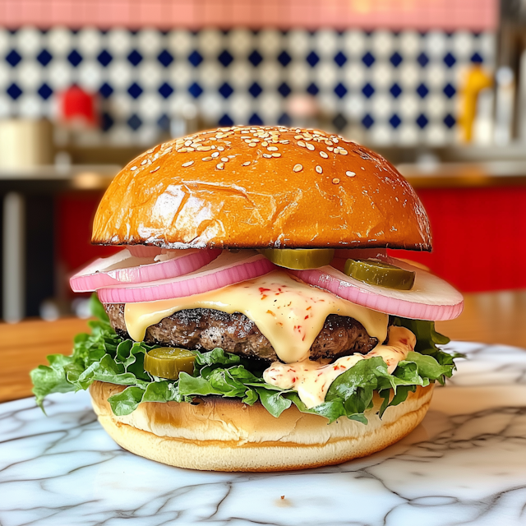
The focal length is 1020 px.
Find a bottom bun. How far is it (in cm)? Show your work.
Position in the image: (252, 433)
Endpoints: (104, 428), (408, 433)
Apparent span = sqrt((408 - 104)^2 + (433 - 428)^2) = 304 px
Physical span: about 9.5 cm
Depth = focal length * physical span / apparent span = 1020 * 9.5 / 304 = 31.9 cm
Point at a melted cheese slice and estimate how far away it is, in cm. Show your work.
Position in the image: (267, 310)
Endpoints: (124, 307), (388, 317)
Apparent span = sqrt((388 - 124)^2 + (317 - 307)^2) = 264 px
Physical span: about 8.4 cm
Depth = focal length * physical span / apparent span = 1020 * 8.4 / 264 = 32.5 cm
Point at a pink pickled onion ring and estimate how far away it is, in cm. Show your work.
Position in the image: (194, 281)
Endpoints: (102, 301), (269, 261)
Apparent span = sqrt((269 - 102)^2 + (301 - 261)^2) = 172 px
Physical span: about 5.6 cm
Depth = focal length * physical span / apparent span = 1020 * 5.6 / 172 = 33.2 cm
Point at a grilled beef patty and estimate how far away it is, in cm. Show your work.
Position in the image: (242, 333)
Endpoints: (112, 323), (376, 343)
Apparent span = sqrt((376 - 112)^2 + (343 - 323)^2) = 265 px
Physical span: about 8.6 cm
Depth = focal length * physical span / apparent span = 1020 * 8.6 / 265 = 33.1 cm
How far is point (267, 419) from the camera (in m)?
0.316
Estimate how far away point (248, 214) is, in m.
0.320
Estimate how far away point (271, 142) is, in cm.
33.9
